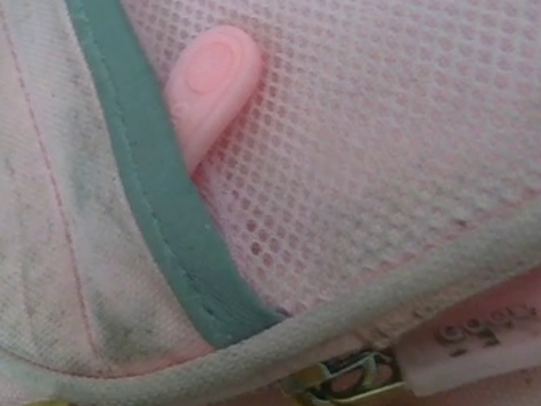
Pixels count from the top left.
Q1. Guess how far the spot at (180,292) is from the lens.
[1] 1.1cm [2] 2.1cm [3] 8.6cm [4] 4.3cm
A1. 3

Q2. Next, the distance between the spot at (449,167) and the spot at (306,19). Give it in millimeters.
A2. 27mm.

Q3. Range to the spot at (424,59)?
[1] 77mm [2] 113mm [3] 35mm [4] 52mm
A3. 1

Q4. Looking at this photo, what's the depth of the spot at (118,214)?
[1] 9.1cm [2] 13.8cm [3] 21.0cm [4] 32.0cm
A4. 1

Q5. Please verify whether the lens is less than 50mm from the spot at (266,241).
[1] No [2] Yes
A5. 1

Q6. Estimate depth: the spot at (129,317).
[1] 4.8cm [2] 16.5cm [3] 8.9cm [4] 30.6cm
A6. 3

